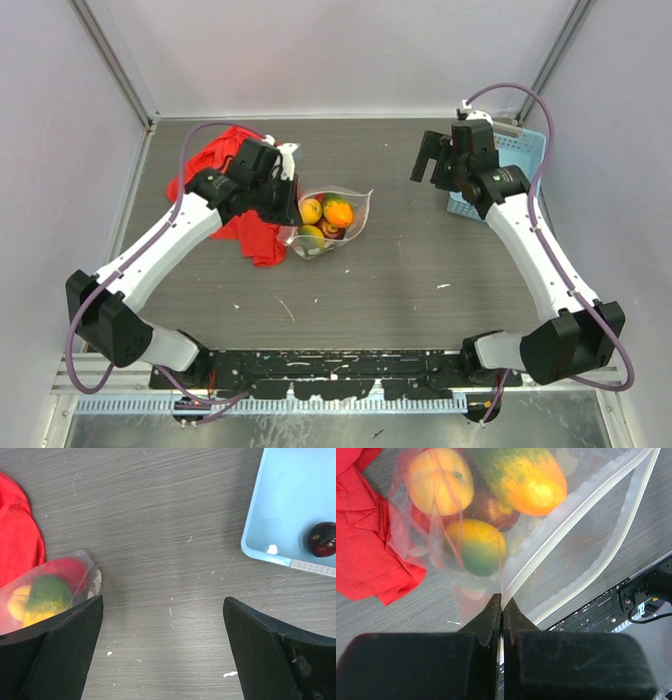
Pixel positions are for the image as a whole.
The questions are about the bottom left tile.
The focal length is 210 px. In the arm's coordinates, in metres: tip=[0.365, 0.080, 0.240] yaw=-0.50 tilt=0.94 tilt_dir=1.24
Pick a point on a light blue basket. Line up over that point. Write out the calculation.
Light blue basket: pixel (283, 495)
Going straight down, the gripper lands at: (193, 591)
Error right in the image ≈ 0.149 m
Error up in the image ≈ 0.158 m
Image right, in the arm's axes = (cos(yaw), sin(yaw)) = (cos(-0.50), sin(-0.50)) = (0.878, -0.479)
Image up, in the arm's axes = (-sin(yaw), cos(yaw)) = (0.479, 0.878)
Move = error right · image right + error up · image up = 0.149 · (0.878, -0.479) + 0.158 · (0.479, 0.878) = (0.207, 0.067) m
Target = tip + move = (0.365, 0.080) + (0.207, 0.067) = (0.572, 0.147) m
Distance to move = √(0.207² + 0.067²) = 0.218 m
Lined up before the move (within 0.02 m)? 0.218 ≥ 0.02, so no
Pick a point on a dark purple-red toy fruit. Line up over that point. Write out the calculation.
Dark purple-red toy fruit: pixel (322, 538)
Going straight down, the gripper lands at: (193, 591)
Error right in the image ≈ 0.185 m
Error up in the image ≈ 0.076 m
Image right, in the arm's axes = (cos(yaw), sin(yaw)) = (cos(-0.50), sin(-0.50)) = (0.878, -0.479)
Image up, in the arm's axes = (-sin(yaw), cos(yaw)) = (0.479, 0.878)
Move = error right · image right + error up · image up = 0.185 · (0.878, -0.479) + 0.076 · (0.479, 0.878) = (0.199, -0.022) m
Target = tip + move = (0.365, 0.080) + (0.199, -0.022) = (0.564, 0.058) m
Distance to move = √(0.199² + (-0.022)²) = 0.200 m
Lined up before the move (within 0.02 m)? 0.200 ≥ 0.02, so no
